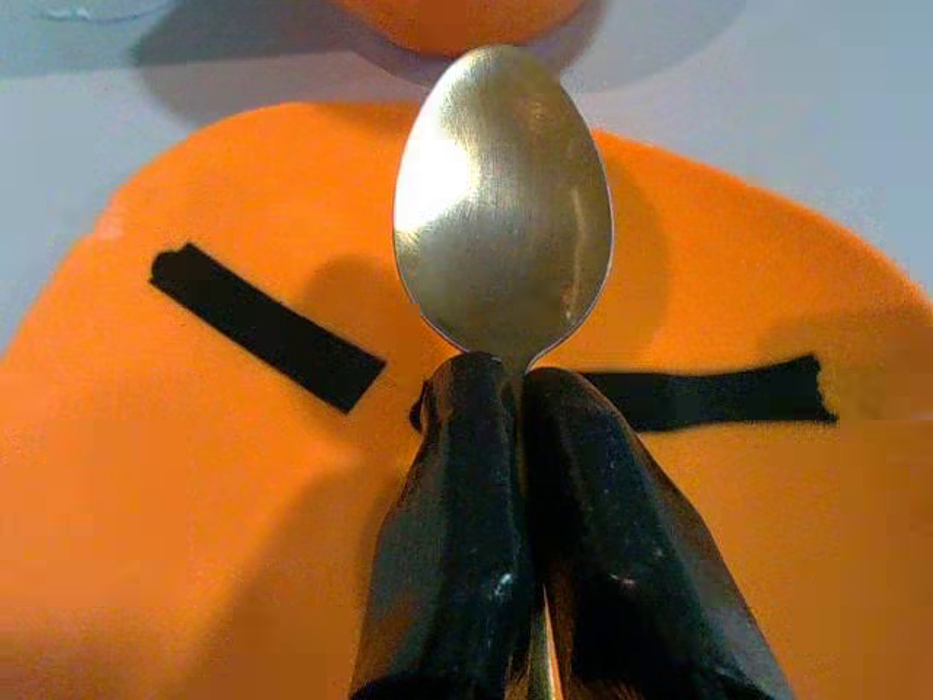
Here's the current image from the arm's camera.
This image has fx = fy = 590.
Input: From the point of view of a person staring straight into this camera, is the orange plate at [196, 506] toward their left or right?
Output: right
Input: Suppose I mirror this picture across its vertical axis. Would the orange plate at [196, 506] then appear on the right or left?
Output: right
